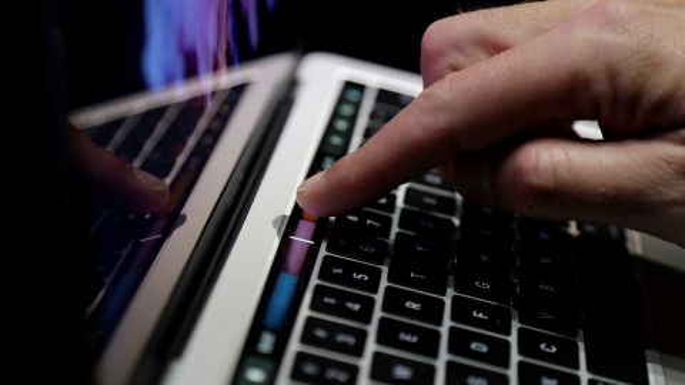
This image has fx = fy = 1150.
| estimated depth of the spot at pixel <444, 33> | 31.4 cm. |
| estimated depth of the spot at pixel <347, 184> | 30.1 cm. |
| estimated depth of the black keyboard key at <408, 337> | 27.7 cm. |
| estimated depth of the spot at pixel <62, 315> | 22.0 cm. |
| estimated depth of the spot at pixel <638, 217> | 29.0 cm. |
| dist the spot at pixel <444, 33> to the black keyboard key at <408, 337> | 8.7 cm. |
